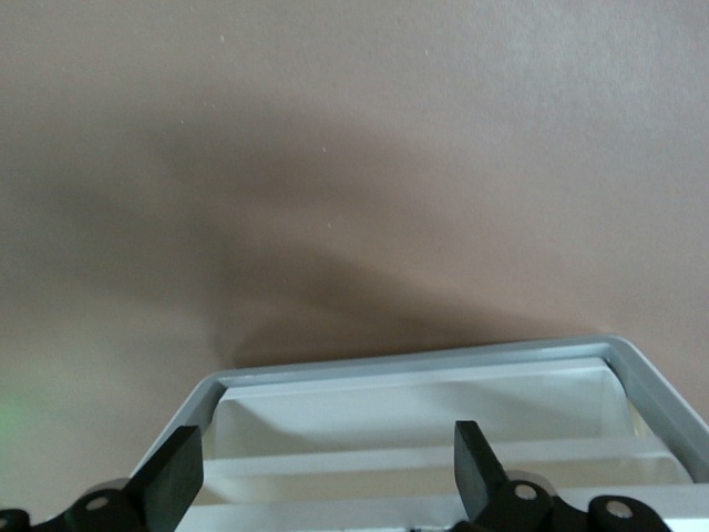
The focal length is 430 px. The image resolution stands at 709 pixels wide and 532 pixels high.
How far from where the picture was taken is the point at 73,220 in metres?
0.287

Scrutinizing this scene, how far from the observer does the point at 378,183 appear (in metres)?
0.249

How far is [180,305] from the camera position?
303 millimetres

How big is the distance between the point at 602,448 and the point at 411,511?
10.0cm

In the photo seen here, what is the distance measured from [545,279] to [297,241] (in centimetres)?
15.3

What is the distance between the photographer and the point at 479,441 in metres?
0.131

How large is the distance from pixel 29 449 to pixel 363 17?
45.4 cm

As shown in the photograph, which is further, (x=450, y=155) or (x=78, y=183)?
(x=78, y=183)

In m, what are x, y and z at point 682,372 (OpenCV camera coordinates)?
(0.205, 0.064, 0.268)

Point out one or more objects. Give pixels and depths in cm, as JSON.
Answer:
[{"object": "drawer", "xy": [420, 411], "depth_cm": 27.0}]

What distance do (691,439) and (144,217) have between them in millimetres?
315

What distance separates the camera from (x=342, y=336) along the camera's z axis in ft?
0.962

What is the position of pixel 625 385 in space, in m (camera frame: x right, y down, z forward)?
(0.144, 0.062, 0.230)

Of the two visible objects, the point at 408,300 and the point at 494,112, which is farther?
the point at 408,300

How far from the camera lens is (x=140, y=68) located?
242 millimetres

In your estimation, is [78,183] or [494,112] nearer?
[494,112]

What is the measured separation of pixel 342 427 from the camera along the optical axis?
0.280 meters

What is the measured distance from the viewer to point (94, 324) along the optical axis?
0.320 meters
